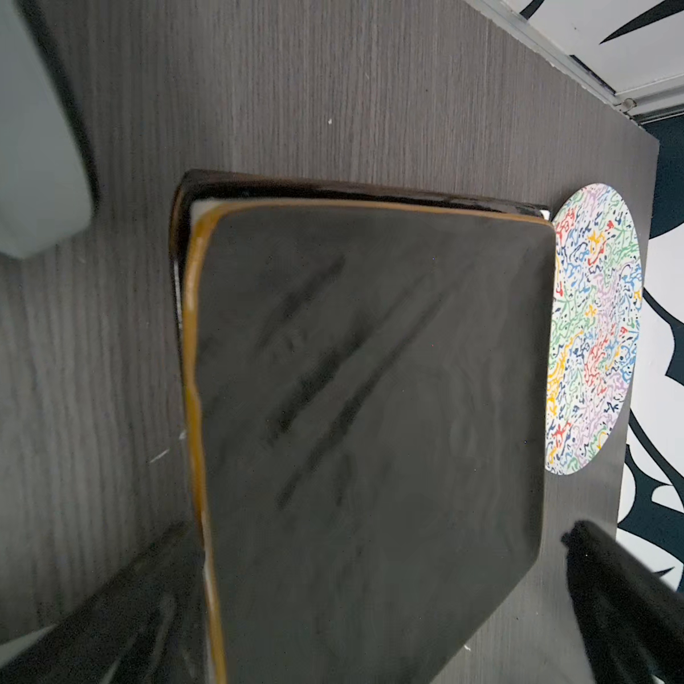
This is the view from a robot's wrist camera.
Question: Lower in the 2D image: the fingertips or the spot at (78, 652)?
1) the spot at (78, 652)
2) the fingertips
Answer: 1)

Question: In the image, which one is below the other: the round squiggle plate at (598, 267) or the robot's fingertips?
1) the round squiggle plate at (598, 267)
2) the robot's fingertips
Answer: 2)

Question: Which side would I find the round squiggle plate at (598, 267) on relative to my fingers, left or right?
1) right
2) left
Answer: 1)

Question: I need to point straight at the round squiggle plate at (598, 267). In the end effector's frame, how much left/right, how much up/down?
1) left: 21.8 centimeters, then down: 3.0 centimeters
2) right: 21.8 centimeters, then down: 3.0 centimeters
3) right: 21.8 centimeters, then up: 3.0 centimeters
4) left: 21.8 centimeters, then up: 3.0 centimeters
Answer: 2)

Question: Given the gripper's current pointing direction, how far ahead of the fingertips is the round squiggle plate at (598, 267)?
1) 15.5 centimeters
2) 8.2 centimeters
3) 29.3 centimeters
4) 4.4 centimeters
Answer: 3)

